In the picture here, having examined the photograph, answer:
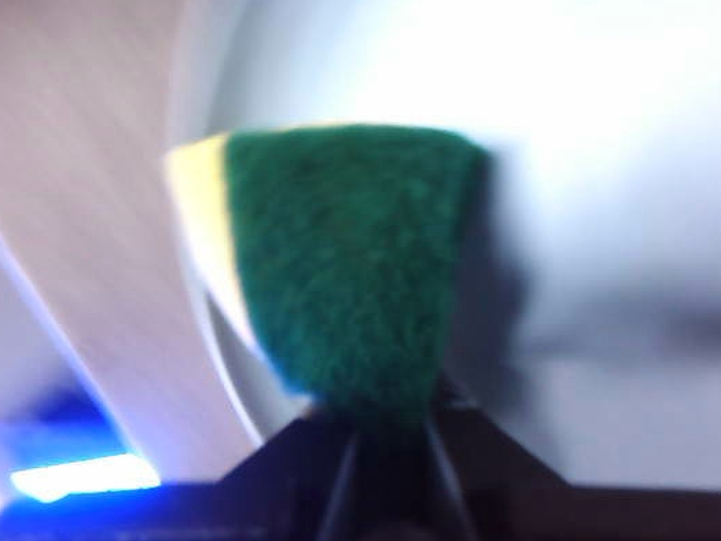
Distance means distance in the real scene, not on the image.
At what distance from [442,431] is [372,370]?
0.049ft

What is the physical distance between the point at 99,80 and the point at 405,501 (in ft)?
0.665

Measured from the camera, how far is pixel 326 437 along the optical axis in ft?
0.306

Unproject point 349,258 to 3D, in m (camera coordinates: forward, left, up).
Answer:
(0.105, 0.002, 0.002)

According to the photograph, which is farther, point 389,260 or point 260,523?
point 389,260

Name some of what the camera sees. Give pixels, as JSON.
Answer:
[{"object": "pale plate", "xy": [625, 124]}]

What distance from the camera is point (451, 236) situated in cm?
11.4

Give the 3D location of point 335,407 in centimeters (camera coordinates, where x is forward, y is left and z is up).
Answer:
(10.0, 0.4, -2.2)

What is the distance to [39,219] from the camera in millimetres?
240

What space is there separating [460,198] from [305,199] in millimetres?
32

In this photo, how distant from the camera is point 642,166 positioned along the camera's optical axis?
0.173m

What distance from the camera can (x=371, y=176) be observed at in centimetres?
11.2

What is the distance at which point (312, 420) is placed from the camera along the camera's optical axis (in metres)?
0.099

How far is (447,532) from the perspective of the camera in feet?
0.272

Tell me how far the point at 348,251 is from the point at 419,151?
0.027 meters

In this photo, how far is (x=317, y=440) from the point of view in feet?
0.303

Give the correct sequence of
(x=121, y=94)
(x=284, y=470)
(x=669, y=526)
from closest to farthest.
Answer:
(x=669, y=526) → (x=284, y=470) → (x=121, y=94)

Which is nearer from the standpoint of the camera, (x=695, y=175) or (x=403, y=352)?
(x=403, y=352)
